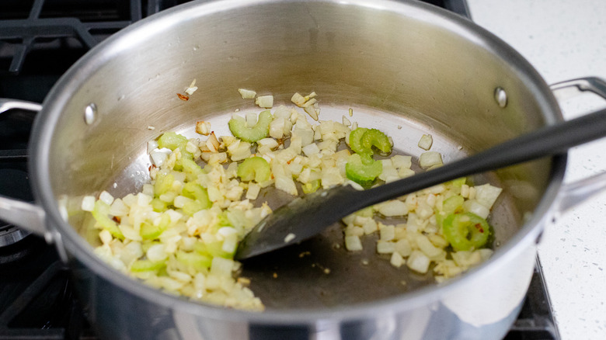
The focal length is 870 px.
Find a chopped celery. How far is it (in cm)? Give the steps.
Location: (465, 230)
Opposite edges: (442, 227), (488, 235)
Size in pixels = √((488 − 442)² + (235 − 227)²) = 47 px
Actual size ≈ 2.5 cm
Distance = focal length × actual size ÷ size in pixels = 870 × 2.5 ÷ 47 = 46.3 cm
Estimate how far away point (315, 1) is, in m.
0.497
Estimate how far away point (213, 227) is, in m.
0.473
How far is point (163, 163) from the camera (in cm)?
51.9
